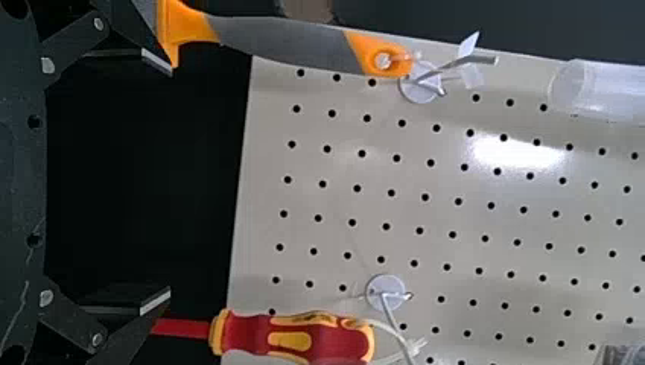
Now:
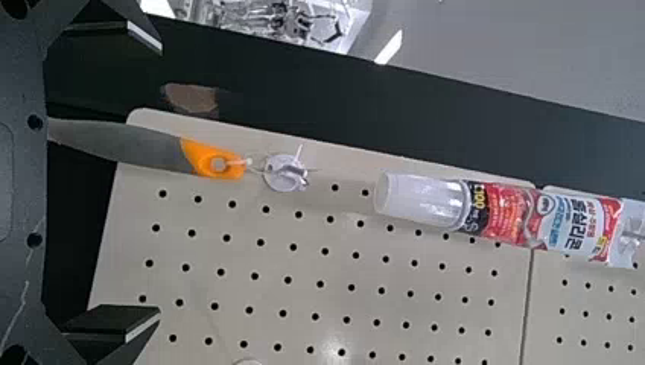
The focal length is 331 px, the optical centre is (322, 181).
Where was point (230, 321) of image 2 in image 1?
[368, 237]
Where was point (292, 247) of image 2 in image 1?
[430, 162]
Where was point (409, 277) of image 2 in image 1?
[556, 196]
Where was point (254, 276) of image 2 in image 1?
[391, 192]
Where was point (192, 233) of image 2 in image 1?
[327, 149]
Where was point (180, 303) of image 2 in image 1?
[318, 218]
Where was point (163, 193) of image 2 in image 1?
[297, 109]
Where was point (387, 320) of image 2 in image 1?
[528, 240]
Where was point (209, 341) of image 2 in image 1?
[348, 256]
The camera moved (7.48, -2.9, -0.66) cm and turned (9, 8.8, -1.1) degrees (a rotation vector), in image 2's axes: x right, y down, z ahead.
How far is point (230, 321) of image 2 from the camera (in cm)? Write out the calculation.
Same point in image 1: (368, 237)
Lens distortion: small
With the camera's turn undone = (368, 237) rotated by (-9, -8.8, 1.1) degrees = (316, 292)
Parallax in x = 316 - 230 = 86 px
Pixels from centre = 316 - 322 = -6 px
Depth = (focal length * move right - pixels from centre * move ahead) / parallax = (331 * 7.48 - (-6) * (-0.66)) / 86 = (2475.88 - 3.96) / 86 = 2471.92 / 86 = 28.7 cm
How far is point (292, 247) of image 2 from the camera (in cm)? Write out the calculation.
Same point in image 1: (430, 162)
Lens distortion: small
With the camera's turn undone = (430, 162) rotated by (-9, -8.8, 1.1) degrees = (376, 215)
Parallax in x = 376 - 292 = 84 px
Pixels from centre = 376 - 322 = 54 px
Depth = (focal length * move right - pixels from centre * move ahead) / parallax = (331 * 7.48 - 54 * (-0.66)) / 84 = (2475.88 - (-35.64)) / 84 = 2511.52 / 84 = 29.9 cm
